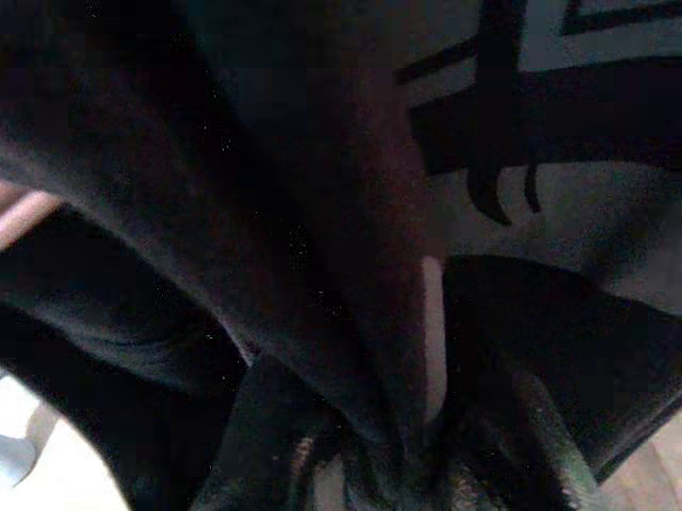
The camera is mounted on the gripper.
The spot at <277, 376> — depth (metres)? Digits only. 0.064
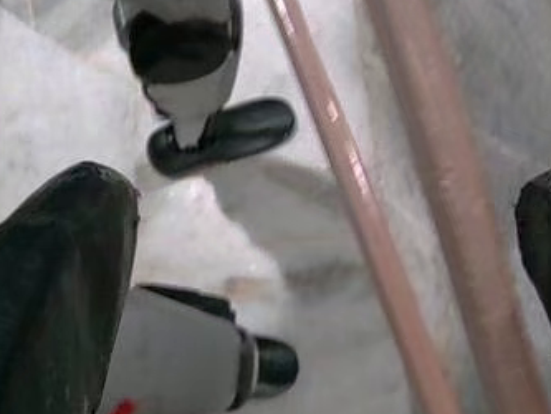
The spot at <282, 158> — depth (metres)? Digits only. 0.815
